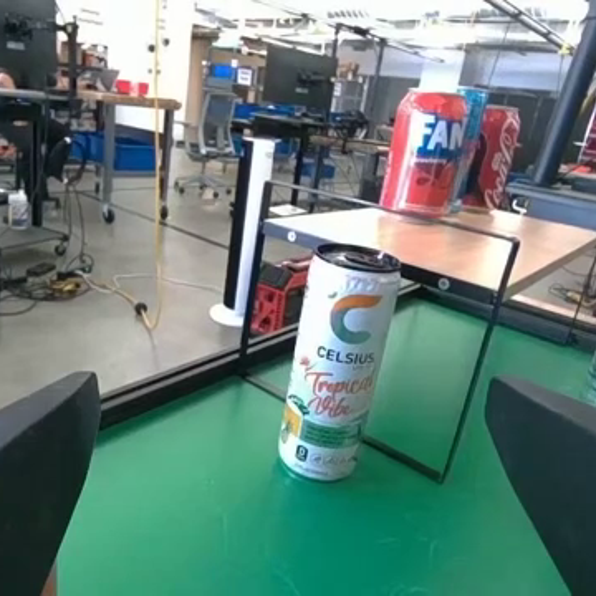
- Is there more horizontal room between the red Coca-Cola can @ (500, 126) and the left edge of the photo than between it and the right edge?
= yes
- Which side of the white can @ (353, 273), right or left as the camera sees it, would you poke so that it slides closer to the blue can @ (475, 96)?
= left
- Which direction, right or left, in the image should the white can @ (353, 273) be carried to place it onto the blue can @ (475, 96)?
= right
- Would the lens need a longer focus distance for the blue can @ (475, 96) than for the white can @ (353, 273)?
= yes
